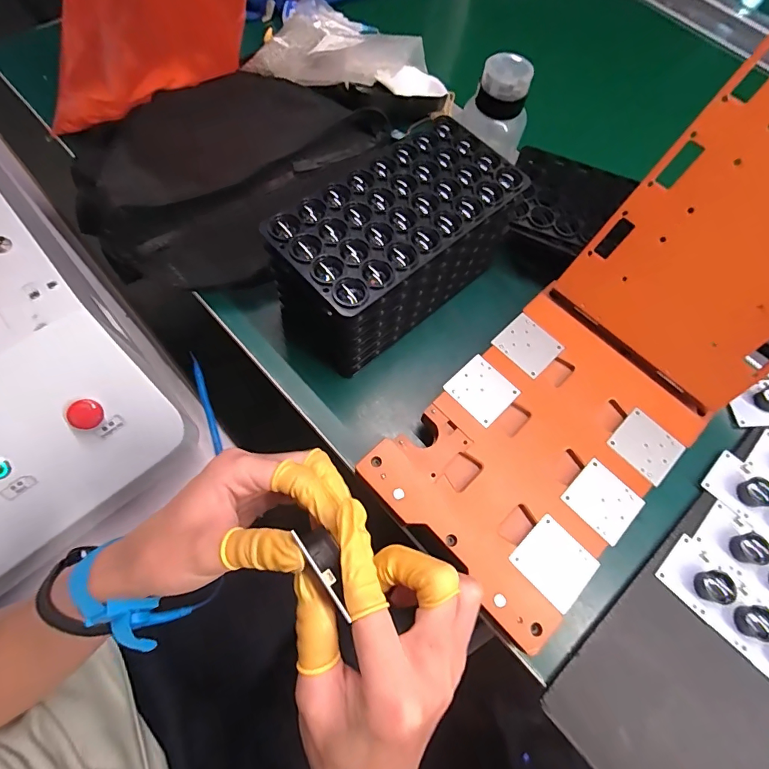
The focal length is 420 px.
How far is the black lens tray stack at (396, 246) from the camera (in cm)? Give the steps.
Edges: (289, 331), (509, 162)
Real size ≈ 23.8 cm
Apparent size = √((509 - 289)² + (331 - 162)²) = 277 px
Distance from the camera = focal length · real size / apparent size = 420 · 23.8 / 277 = 36.1 cm
